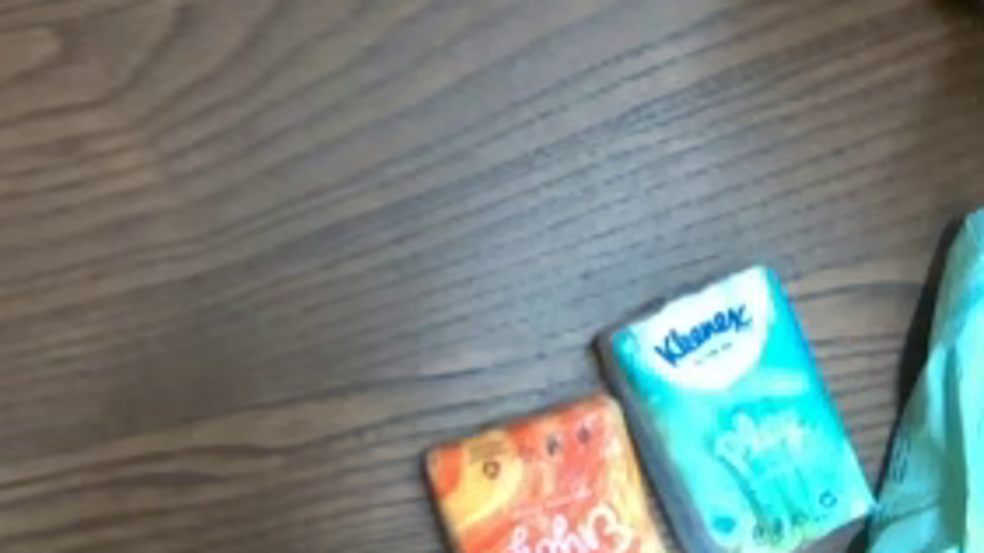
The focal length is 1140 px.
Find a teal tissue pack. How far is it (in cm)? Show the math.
Location: (712, 365)
Edges: (681, 297), (790, 548)
Size in pixels = √((790 - 681)² + (548 - 297)²) = 274 px
True size ≈ 7.2 cm
Distance from the camera = focal length × true size / size in pixels = 1140 × 7.2 / 274 = 30.0 cm
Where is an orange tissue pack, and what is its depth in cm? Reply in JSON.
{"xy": [541, 488], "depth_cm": 29.3}
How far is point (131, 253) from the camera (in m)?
0.323
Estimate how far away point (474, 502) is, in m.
0.293
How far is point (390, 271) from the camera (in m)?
0.329
